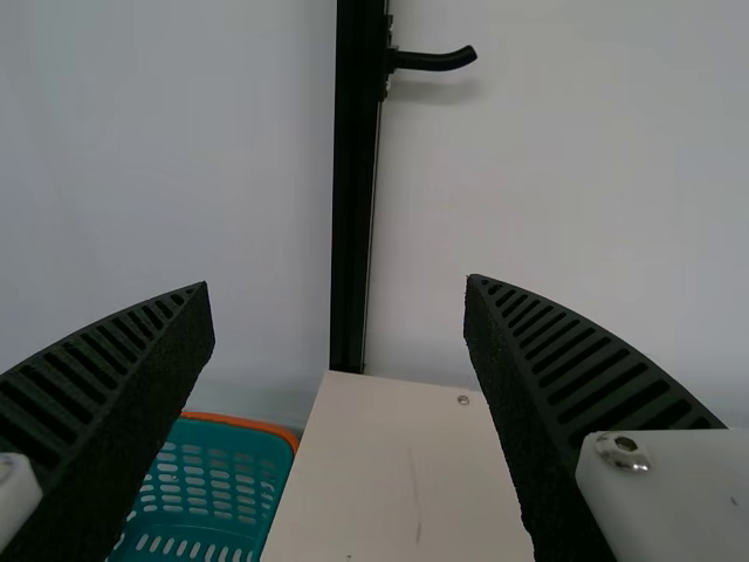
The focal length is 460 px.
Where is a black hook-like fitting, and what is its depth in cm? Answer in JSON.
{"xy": [433, 59], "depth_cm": 40.6}
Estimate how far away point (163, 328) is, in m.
0.103
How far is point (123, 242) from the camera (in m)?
0.556
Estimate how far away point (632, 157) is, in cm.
46.3
